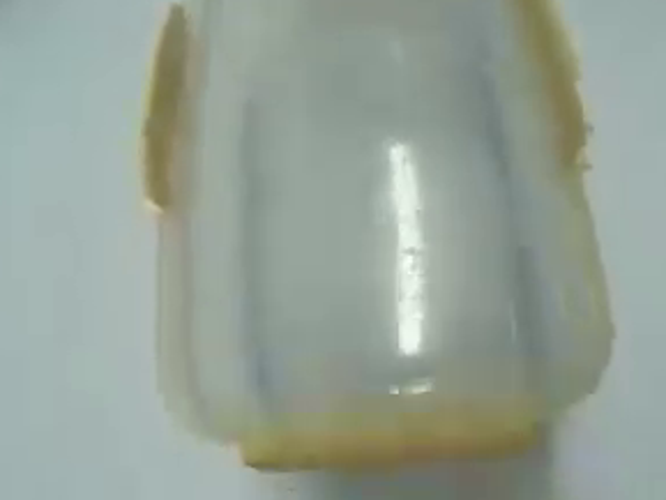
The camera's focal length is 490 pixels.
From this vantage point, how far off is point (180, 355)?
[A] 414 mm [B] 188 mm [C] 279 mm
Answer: [B]
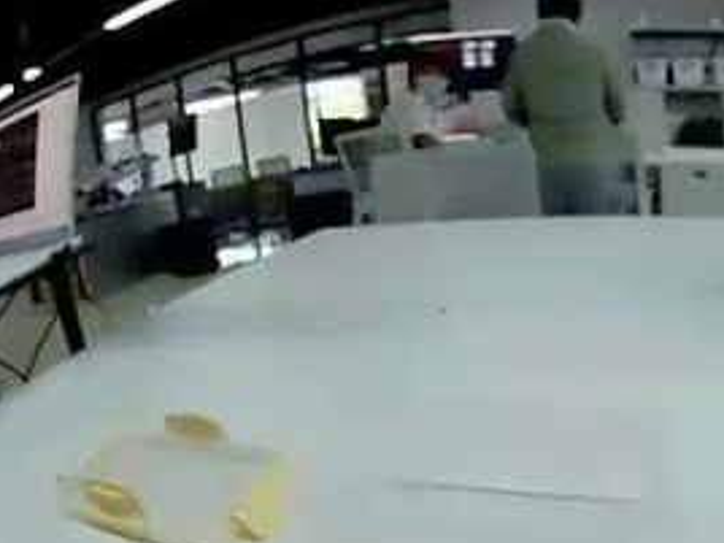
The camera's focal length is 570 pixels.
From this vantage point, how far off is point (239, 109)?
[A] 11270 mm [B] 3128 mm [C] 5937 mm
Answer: [C]
